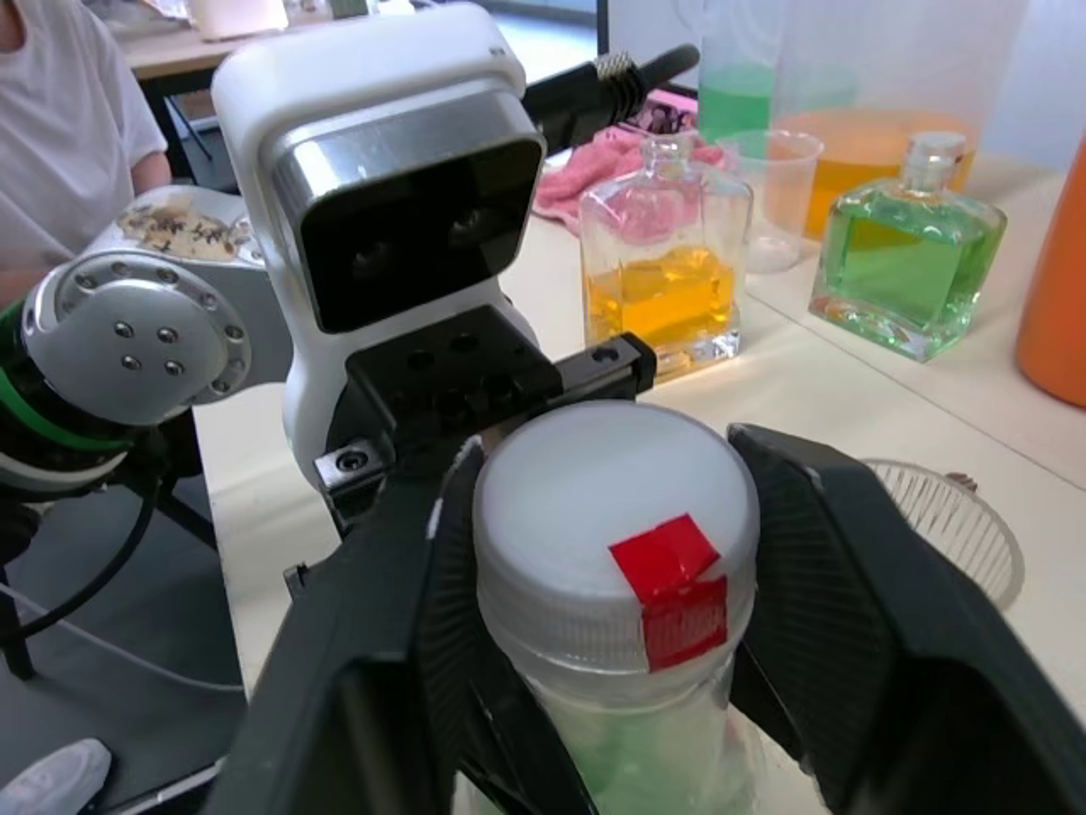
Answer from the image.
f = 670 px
How wide does the hand have to open to take the cap? around 3.3 centimetres
What's the depth of the cap in this frame? around 8.0 centimetres
